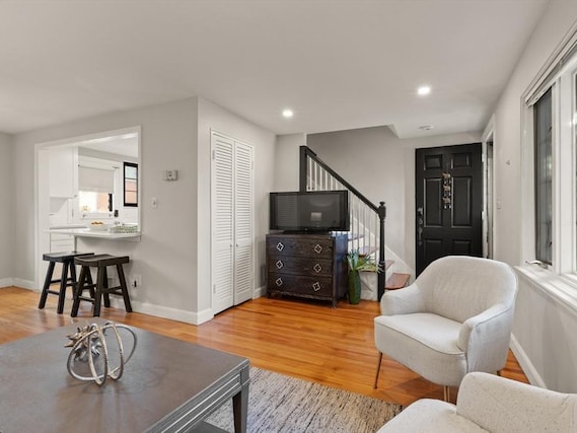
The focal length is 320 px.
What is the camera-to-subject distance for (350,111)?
3536mm

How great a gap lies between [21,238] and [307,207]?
435 cm

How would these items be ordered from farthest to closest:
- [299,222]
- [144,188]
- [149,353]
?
1. [299,222]
2. [144,188]
3. [149,353]

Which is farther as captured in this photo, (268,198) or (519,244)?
(268,198)

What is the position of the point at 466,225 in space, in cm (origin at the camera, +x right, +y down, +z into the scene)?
(254, 13, 437)

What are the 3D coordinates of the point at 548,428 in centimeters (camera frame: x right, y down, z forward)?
(76, 62, 89)

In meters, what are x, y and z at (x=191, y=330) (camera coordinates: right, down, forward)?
(-0.93, 1.09, 3.08)

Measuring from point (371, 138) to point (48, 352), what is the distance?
16.1 ft

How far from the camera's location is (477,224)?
4.29 metres

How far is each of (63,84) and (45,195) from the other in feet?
8.09

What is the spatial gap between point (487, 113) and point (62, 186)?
5.92 meters

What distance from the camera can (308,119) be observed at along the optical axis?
386cm

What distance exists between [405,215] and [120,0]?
4.41 metres

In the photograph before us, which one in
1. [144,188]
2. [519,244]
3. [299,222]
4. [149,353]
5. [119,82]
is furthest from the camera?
[299,222]

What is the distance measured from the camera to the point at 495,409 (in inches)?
38.9

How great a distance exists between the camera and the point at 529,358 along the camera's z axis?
2.05 metres

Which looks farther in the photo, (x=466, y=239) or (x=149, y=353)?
(x=466, y=239)

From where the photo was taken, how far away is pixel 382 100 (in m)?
3.20

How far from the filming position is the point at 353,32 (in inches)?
79.2

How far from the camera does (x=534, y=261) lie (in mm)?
2137

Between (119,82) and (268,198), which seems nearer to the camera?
(119,82)

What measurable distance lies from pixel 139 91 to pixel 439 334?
324 cm

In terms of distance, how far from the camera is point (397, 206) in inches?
198
